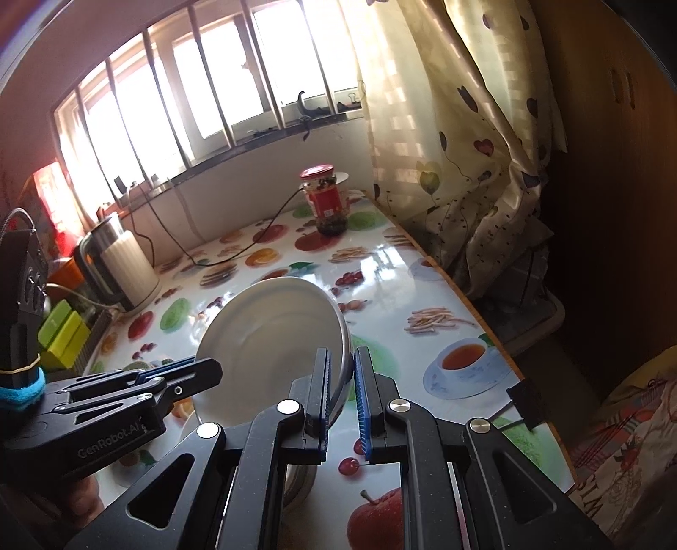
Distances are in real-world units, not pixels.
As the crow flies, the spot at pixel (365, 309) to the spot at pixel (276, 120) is five hundred fifty-one millimetres.
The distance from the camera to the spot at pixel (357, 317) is three hundred thirty-four millimetres.
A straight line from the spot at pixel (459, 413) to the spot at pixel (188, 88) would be nine hundred twenty-three millimetres long.
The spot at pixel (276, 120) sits five hundred sixty-five millimetres from the camera.
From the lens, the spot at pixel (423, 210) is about five hundred sixty-seven millimetres away.
